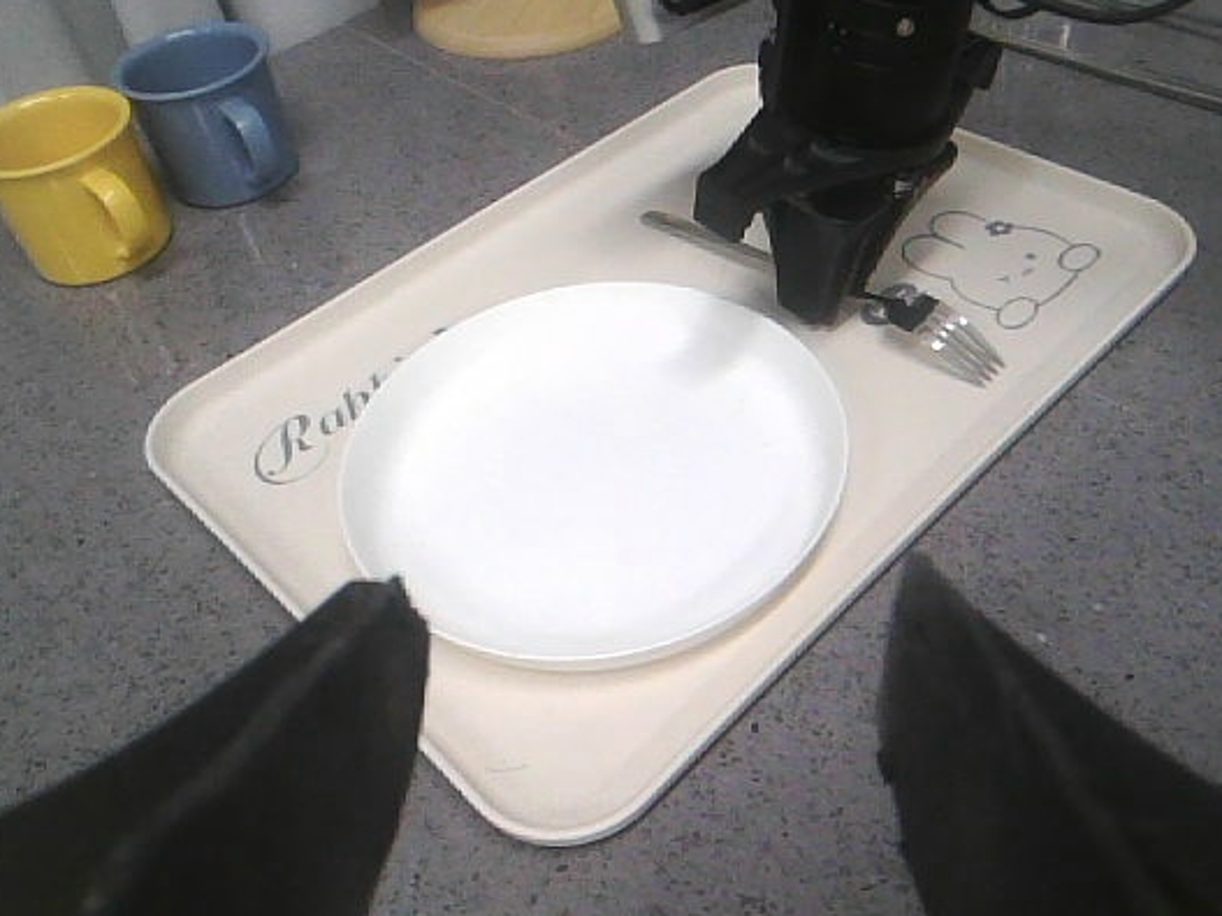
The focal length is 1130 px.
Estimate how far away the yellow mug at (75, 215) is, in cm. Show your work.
Actual span ~ 9.2 cm
Edge pixels: (31, 96), (99, 281)
Apparent span = sqrt((99 - 31)**2 + (281 - 96)**2) = 197 px
Depth = focal length * actual span / apparent span = 1130 * 9.2 / 197 = 52.8 cm
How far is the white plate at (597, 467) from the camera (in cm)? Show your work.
Actual span ~ 18.3 cm
Edge pixels: (342, 476), (842, 476)
Apparent span = 842 - 342 = 500 px
Depth = focal length * actual span / apparent span = 1130 * 18.3 / 500 = 41.4 cm
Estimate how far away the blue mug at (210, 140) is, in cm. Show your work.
Actual span ~ 9.2 cm
Edge pixels: (182, 28), (227, 205)
Apparent span = sqrt((227 - 182)**2 + (205 - 28)**2) = 183 px
Depth = focal length * actual span / apparent span = 1130 * 9.2 / 183 = 56.8 cm
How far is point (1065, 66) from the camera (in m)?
0.605
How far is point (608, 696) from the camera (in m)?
0.359
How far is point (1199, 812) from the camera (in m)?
0.077
